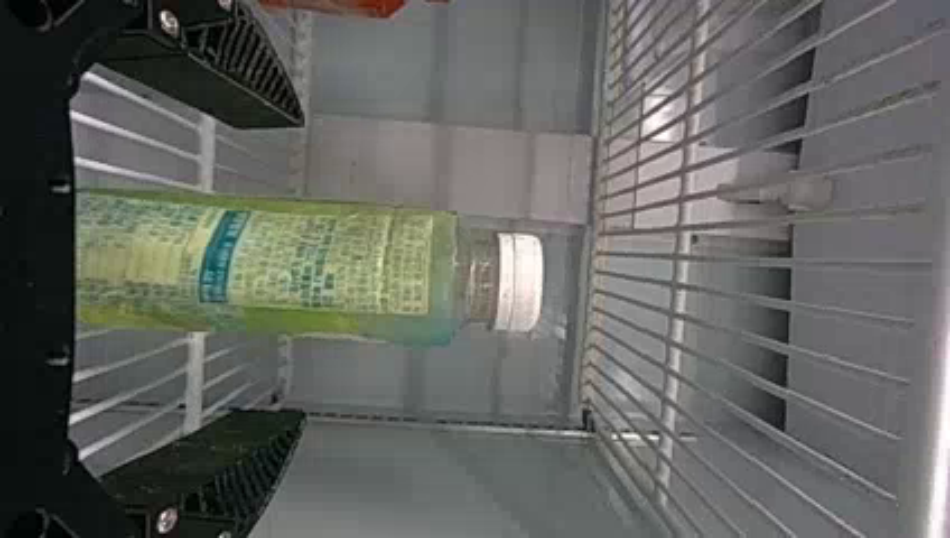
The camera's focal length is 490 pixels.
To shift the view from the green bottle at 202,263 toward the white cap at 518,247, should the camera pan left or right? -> Right
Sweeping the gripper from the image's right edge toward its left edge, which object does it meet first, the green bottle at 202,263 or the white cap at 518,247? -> The white cap
